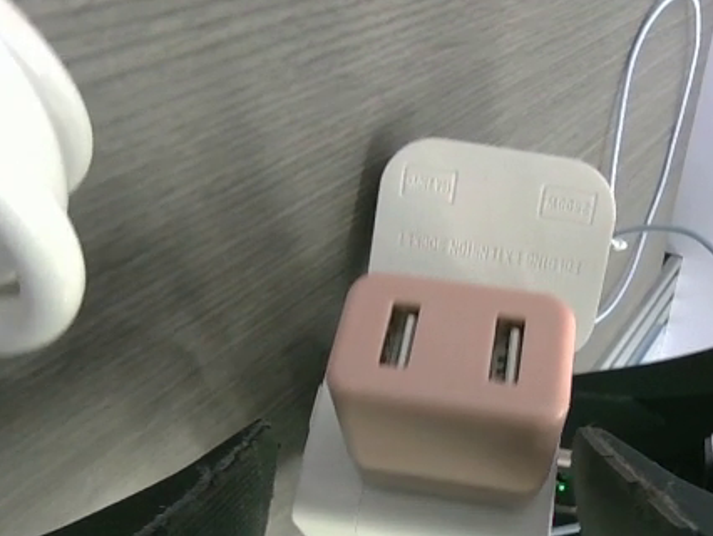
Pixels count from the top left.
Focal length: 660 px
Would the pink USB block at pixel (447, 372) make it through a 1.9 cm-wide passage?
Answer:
No.
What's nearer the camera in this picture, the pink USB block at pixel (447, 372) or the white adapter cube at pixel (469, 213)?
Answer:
pink USB block
